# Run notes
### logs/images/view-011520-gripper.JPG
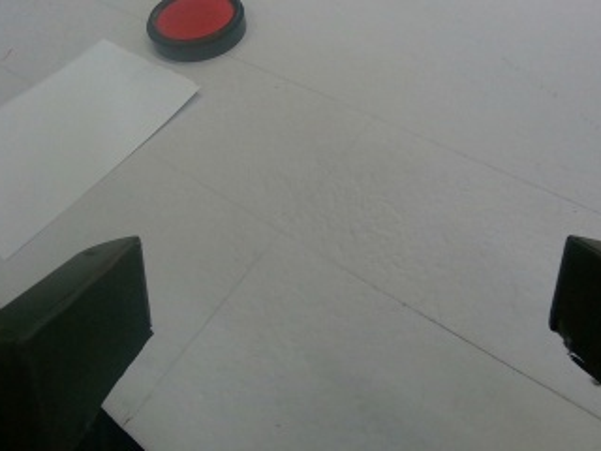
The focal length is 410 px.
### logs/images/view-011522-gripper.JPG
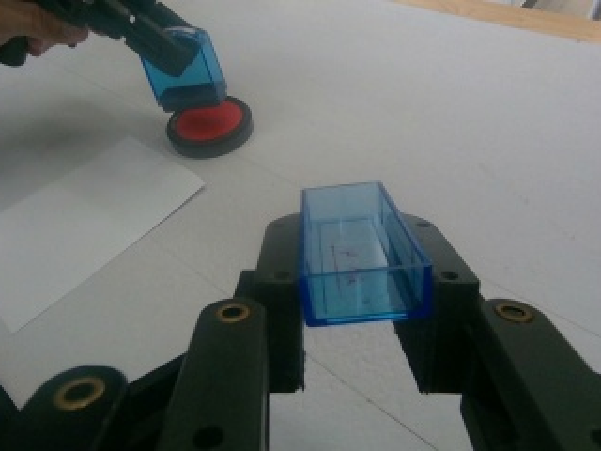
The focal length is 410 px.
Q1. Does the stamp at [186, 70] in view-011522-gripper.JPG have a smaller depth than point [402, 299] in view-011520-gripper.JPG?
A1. No

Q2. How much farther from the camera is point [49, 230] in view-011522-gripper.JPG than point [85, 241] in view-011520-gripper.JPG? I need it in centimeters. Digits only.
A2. 7.0

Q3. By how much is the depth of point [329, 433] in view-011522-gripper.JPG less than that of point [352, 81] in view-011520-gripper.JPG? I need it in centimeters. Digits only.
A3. 7.5

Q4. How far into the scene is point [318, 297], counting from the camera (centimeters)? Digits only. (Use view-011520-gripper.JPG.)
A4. 18.5

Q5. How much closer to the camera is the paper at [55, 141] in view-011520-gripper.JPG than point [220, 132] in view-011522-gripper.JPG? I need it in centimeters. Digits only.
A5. 6.3

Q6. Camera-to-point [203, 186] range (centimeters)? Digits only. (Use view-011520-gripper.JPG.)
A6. 22.4

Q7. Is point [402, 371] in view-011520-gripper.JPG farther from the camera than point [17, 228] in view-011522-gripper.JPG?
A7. No

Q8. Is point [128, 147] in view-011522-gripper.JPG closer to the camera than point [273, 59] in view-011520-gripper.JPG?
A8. No

